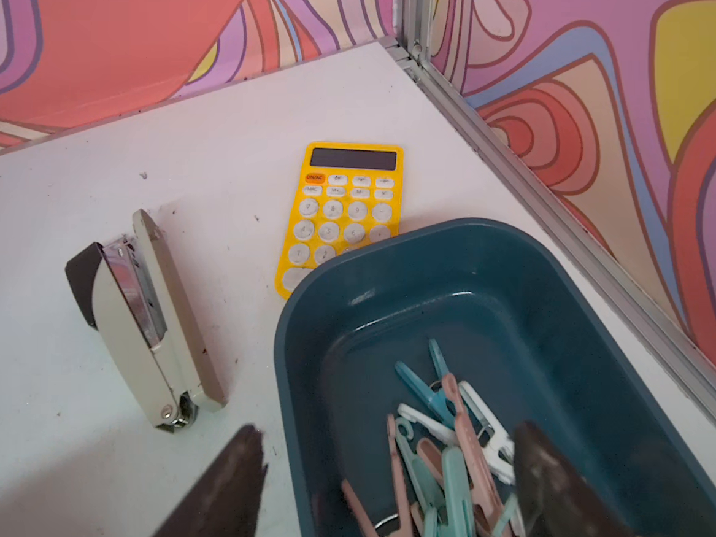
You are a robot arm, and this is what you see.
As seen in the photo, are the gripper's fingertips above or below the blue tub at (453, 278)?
Below
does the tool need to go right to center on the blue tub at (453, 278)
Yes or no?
Yes
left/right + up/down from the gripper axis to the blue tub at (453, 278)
Right 4.6 cm and down 7.8 cm
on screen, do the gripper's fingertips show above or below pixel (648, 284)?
Below
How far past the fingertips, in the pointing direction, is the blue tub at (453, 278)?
Approximately 17.3 cm
